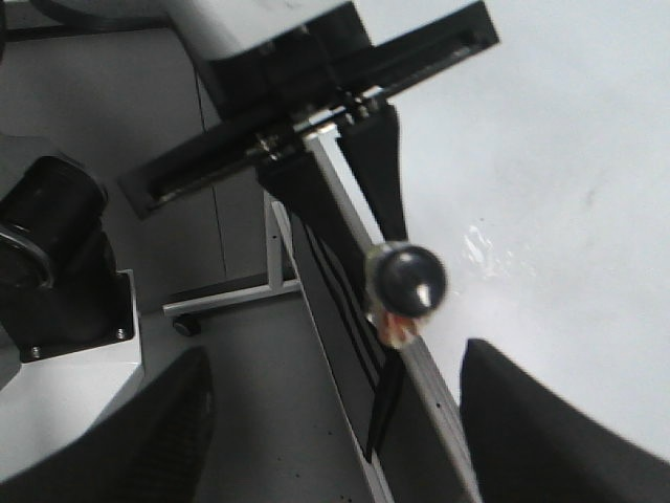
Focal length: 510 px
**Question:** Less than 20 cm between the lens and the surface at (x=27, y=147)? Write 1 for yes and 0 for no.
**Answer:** 0

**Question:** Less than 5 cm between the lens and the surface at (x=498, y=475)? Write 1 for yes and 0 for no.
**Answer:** 0

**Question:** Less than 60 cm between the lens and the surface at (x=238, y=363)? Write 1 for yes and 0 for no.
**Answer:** 0

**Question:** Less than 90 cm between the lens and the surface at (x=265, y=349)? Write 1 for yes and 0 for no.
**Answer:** 0

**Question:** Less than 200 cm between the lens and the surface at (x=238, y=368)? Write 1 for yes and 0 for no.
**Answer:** 1

